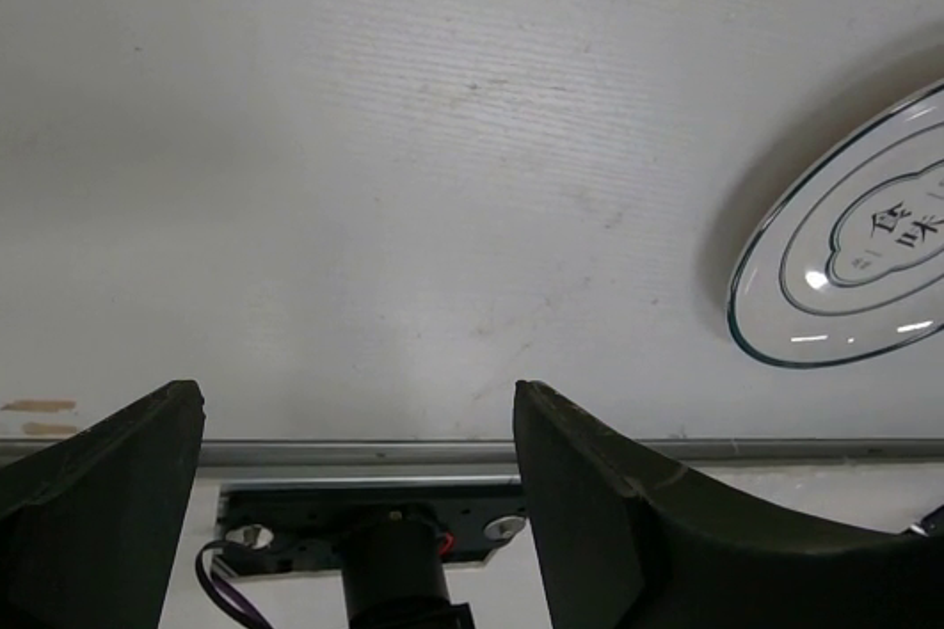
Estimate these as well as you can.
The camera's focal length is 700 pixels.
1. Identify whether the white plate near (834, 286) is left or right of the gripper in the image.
Hmm, right.
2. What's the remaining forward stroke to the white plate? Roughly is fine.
15 cm or so.
